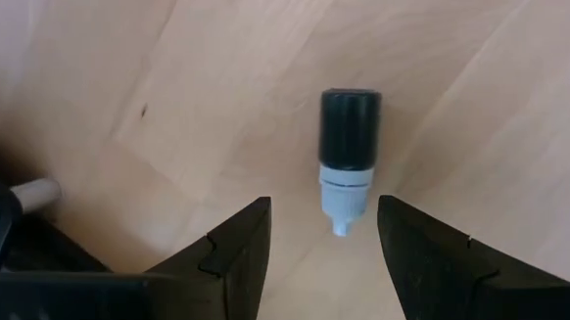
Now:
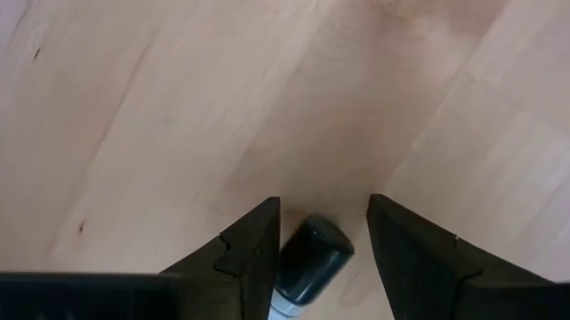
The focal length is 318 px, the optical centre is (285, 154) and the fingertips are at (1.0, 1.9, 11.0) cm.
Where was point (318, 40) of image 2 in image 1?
out of view
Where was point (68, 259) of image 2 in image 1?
[130, 142]
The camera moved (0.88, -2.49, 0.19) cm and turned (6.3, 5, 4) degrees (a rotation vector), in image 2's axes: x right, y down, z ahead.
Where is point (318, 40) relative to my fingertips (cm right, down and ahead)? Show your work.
Same point in image 1: out of view, so can't triangulate
Depth by eye ~ 9.6 cm
Right of the camera = (x - centre x) * depth / focal length = (318 - 285) * 9.6 / 318 = 1.0 cm
Down from the camera = (y - centre y) * depth / focal length = (40 - 154) * 9.6 / 318 = -3.4 cm
Offset = (right, down, depth) - fingertips = (1.0, -3.4, 9.6) - (1.0, 1.9, 11.0) = (0.0, -5.3, -1.4) cm
Would the fingertips close on that exact spot? no
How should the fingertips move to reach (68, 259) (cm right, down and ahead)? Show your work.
Same point in image 1: (130, 142)
Lens distortion: small
With the camera's turn undone = (130, 142) rotated by (-6.3, -5, -4) degrees = (94, 190)
Shift in y = 190 - 259 = -69 px
Pixels from centre = 190 - 154 = 36 px
Depth = (focal length * move down - pixels from centre * move ahead) / shift = (318 * (-2.49) - 36 * 0.19) / (-69) = (-791.82 - 6.84) / (-69) = -798.66 / (-69) = 11.6 cm
Right of the camera = (x - centre x) * depth / focal length = (68 - 285) * 11.6 / 318 = -7.9 cm
Down from the camera = (y - centre y) * depth / focal length = (259 - 154) * 11.6 / 318 = 3.8 cm
Offset = (right, down, depth) - fingertips = (-7.9, 3.8, 11.6) - (1.0, 1.9, 11.0) = (-8.9, 1.9, 0.6) cm
Would the fingertips close on that exact spot? no
